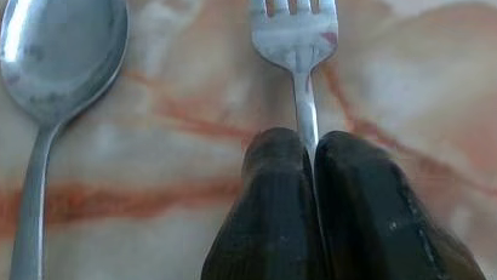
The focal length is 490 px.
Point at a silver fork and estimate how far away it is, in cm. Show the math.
Location: (297, 40)
Edges: (251, 30), (338, 23)
Apparent size = sqrt((338 - 251)^2 + (30 - 23)^2) = 87 px
Actual size: about 2.5 cm
Depth = focal length * actual size / apparent size = 490 * 2.5 / 87 = 14.1 cm
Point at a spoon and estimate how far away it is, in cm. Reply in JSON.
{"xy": [64, 20], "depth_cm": 14.2}
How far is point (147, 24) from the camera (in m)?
0.151
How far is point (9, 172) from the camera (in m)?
0.126
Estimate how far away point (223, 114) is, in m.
0.127
